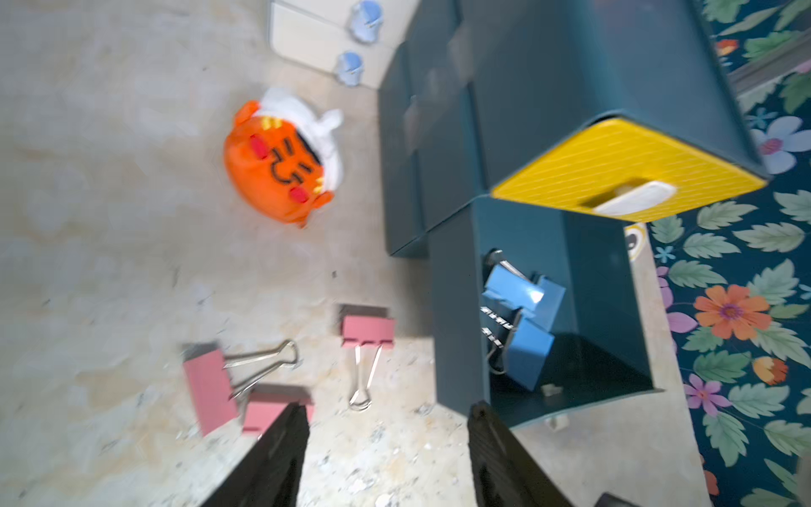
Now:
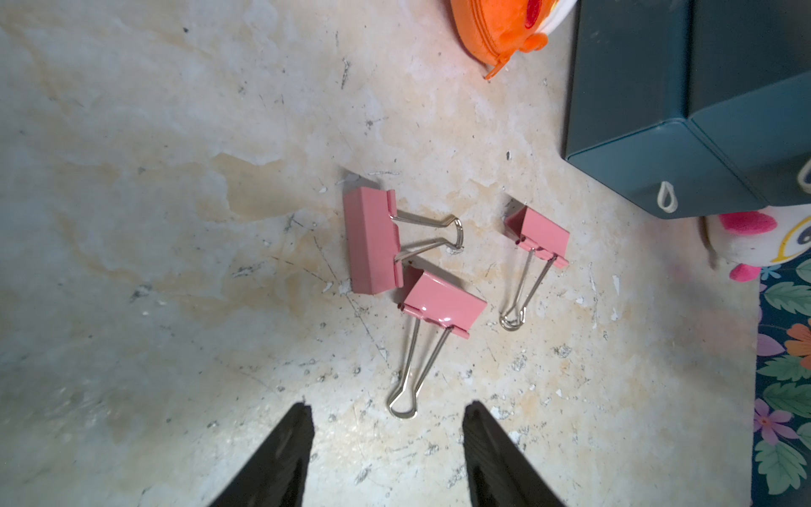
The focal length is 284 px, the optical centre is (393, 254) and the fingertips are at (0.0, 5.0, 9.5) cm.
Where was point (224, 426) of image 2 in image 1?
out of view
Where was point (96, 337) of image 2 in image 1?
out of view
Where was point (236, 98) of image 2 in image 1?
[88, 330]
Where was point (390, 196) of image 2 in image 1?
[218, 353]
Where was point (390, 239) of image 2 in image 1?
[223, 384]
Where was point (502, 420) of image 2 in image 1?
[368, 489]
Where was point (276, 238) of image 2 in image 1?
[131, 414]
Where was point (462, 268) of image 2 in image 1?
[304, 376]
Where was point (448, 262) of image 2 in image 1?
[290, 376]
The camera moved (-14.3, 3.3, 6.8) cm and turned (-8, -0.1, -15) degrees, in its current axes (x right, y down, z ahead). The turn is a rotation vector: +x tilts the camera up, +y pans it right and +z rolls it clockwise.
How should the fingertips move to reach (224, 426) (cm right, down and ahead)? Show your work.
Same point in image 1: out of view, so can't triangulate
Estimated depth ~ 12.7 cm
Right of the camera ~ -7.6 cm
Down from the camera ~ 7.2 cm
Offset = (right, down, depth) - fingertips = (-7.6, 7.2, 12.7) - (0.0, 5.0, 9.5) = (-7.6, 2.2, 3.2) cm
If I closed now, would that point be between the fingertips? no
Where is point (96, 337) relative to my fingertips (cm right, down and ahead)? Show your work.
Same point in image 1: out of view, so can't triangulate
Estimated depth ~ 10.9 cm
Right of the camera ~ -11.5 cm
Down from the camera ~ 3.0 cm
Offset = (right, down, depth) - fingertips = (-11.5, 3.0, 10.9) - (0.0, 5.0, 9.5) = (-11.5, -2.0, 1.4) cm
If I closed now, would that point be between the fingertips? no
